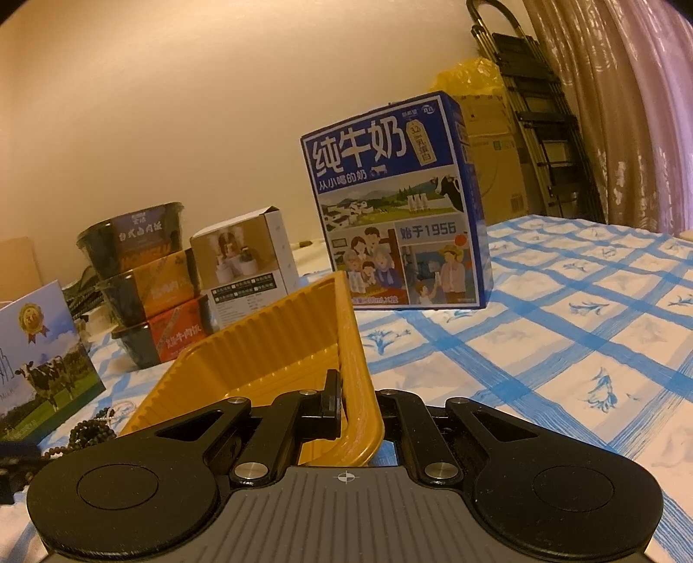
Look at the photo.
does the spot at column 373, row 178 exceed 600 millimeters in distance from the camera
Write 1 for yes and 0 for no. 0
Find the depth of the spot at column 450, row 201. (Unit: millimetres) ~358 millimeters
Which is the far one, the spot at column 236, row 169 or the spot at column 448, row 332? the spot at column 236, row 169
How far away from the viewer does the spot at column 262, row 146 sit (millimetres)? ~1130 millimeters
